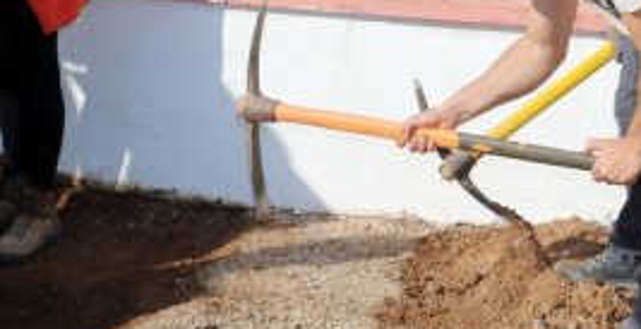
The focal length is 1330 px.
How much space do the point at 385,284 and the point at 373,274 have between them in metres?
0.08

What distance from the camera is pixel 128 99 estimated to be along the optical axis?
4520 millimetres

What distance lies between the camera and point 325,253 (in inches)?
161

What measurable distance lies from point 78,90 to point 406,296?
150 cm

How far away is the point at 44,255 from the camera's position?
4.16m

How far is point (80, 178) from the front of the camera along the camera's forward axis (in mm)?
4659

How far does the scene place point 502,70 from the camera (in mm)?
3048

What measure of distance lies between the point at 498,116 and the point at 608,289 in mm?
702

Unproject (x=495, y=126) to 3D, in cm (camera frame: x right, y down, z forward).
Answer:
(52, -12, 405)

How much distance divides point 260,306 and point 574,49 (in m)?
1.21

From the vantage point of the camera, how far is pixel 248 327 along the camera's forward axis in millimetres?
3562

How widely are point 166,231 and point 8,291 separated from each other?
61 centimetres

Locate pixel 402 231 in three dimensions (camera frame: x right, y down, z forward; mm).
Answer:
(253, 209, 4238)

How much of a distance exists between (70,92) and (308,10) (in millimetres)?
953

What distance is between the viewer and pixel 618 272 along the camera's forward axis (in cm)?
368

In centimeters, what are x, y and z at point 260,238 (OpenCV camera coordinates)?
(-19, 23, 423)

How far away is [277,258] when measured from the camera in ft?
13.4

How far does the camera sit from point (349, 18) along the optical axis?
4.20 m
